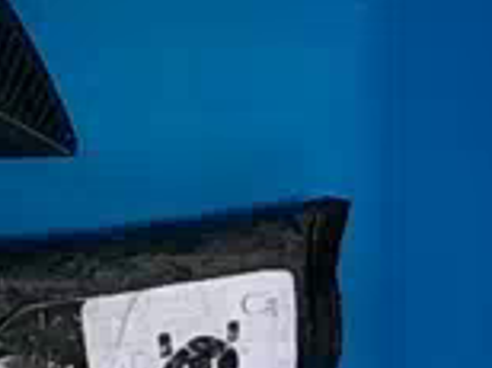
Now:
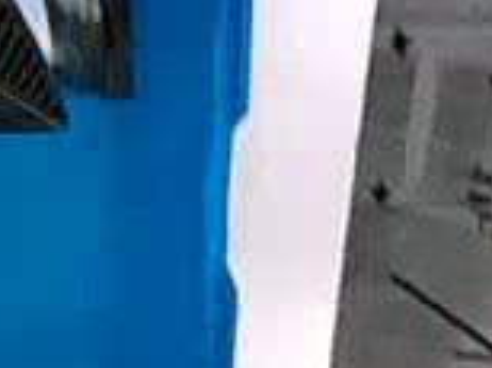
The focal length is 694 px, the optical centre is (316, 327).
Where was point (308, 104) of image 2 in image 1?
out of view
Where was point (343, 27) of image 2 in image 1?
out of view
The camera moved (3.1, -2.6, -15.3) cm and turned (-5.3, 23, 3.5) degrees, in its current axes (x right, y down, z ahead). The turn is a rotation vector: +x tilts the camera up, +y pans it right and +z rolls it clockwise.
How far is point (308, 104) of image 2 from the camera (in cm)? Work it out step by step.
In image 1: out of view, so can't triangulate
Depth by eye: about 46.1 cm
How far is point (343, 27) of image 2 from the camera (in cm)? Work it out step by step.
In image 1: out of view, so can't triangulate
Depth by eye: about 45.6 cm
